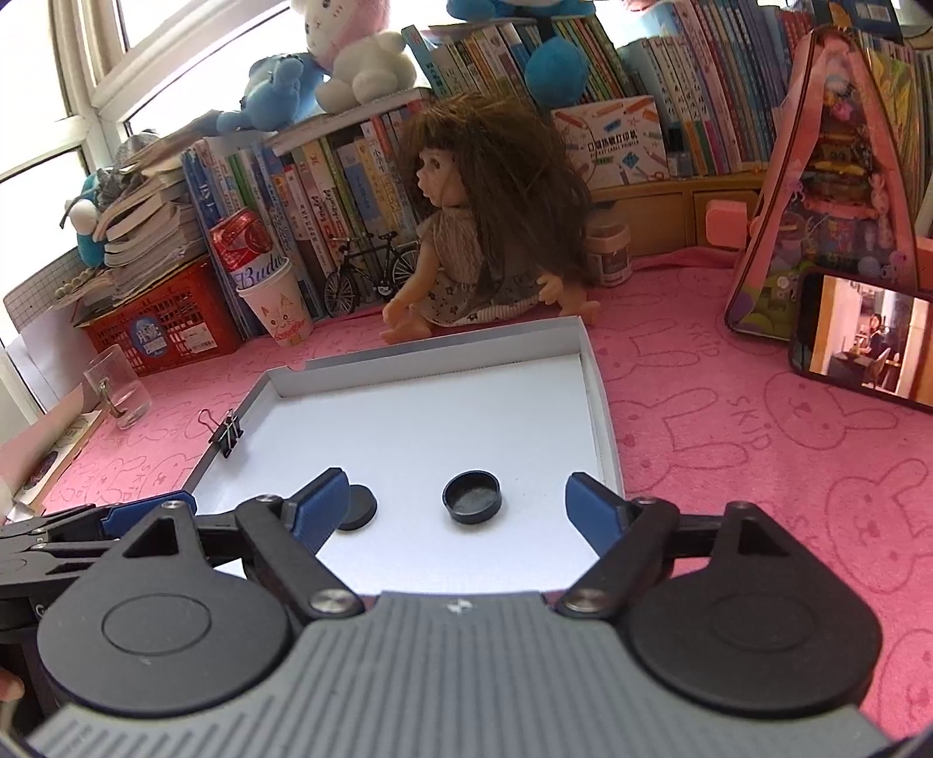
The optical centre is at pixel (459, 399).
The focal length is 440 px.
Q: What is the position of the binder clip in cm, measured from the camera along the axes x right, y down, z forward?
A: (-19.9, 5.2, 32.8)
